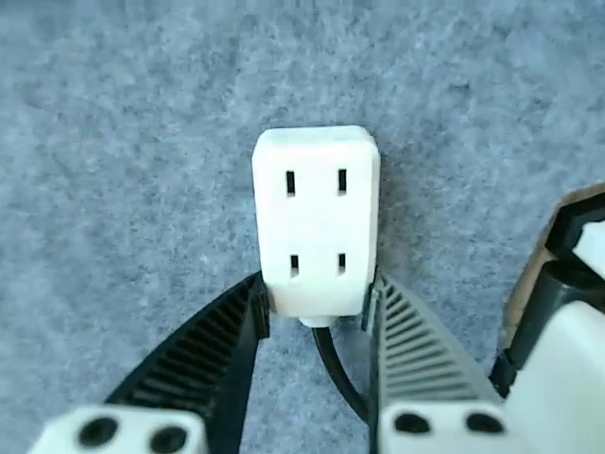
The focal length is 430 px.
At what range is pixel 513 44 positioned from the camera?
10.9cm

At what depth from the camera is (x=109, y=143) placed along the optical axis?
4.89 inches

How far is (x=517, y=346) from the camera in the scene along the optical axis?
0.455 feet

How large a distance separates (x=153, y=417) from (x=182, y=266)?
6.6 centimetres

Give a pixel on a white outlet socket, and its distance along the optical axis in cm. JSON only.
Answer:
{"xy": [317, 221], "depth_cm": 11.2}

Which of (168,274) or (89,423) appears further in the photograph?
(168,274)

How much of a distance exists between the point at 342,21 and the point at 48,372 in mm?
154

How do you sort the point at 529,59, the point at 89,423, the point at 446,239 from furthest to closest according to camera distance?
1. the point at 446,239
2. the point at 529,59
3. the point at 89,423

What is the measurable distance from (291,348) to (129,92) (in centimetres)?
9.5

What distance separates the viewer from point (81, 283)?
140mm

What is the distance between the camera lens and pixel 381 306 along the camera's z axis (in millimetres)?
112

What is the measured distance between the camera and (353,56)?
4.38 inches

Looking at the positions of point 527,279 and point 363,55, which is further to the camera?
point 527,279

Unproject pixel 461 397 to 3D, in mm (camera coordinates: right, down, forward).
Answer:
(31, 33, 83)

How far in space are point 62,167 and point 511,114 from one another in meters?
0.13

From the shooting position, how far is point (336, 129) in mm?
114

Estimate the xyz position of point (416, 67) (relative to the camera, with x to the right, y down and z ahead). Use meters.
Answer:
(0.029, -0.041, 0.112)

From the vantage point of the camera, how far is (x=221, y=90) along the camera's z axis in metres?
0.12
